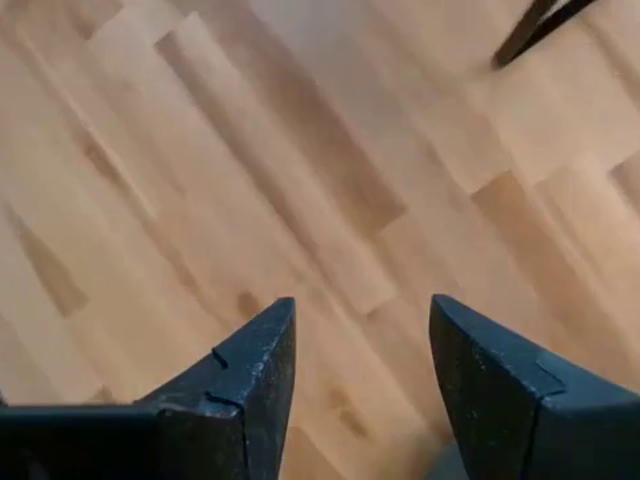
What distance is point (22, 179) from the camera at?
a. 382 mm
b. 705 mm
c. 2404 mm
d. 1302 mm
a
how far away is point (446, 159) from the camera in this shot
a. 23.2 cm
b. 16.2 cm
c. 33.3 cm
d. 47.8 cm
c
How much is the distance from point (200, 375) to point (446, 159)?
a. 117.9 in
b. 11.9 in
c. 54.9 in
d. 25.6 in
b
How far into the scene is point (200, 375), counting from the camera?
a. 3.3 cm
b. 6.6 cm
b
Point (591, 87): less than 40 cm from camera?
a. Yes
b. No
a
